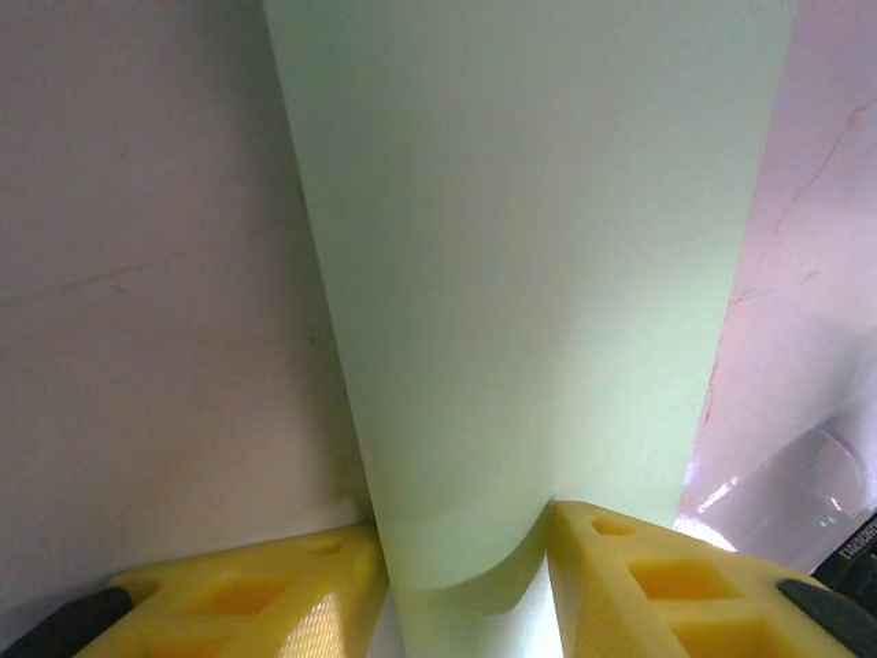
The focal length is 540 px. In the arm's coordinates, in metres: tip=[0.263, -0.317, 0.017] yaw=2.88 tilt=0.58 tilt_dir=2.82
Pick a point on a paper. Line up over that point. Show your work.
Paper: pixel (535, 262)
Where the gripper would land: (448, 528)
Error right in the image ≈ 0.012 m
Error up in the image ≈ 0.048 m
Image right, in the arm's axes = (cos(yaw), sin(yaw)) = (cos(2.88), sin(2.88)) = (-0.966, 0.259)
Image up, in the arm's axes = (-sin(yaw), cos(yaw)) = (-0.259, -0.966)
Move = error right * image right + error up * image up = 0.012 * (-0.966, 0.259) + 0.048 * (-0.259, -0.966) = (-0.024, -0.043) m
Target = tip + move = (0.263, -0.317) + (-0.024, -0.043) = (0.239, -0.360) m
Length of the move = sqrt((-0.024)^2 + (-0.043)^2) = 0.049 m
Lined up before moving (within 0.02 m)? 0.049 >= 0.02, so no
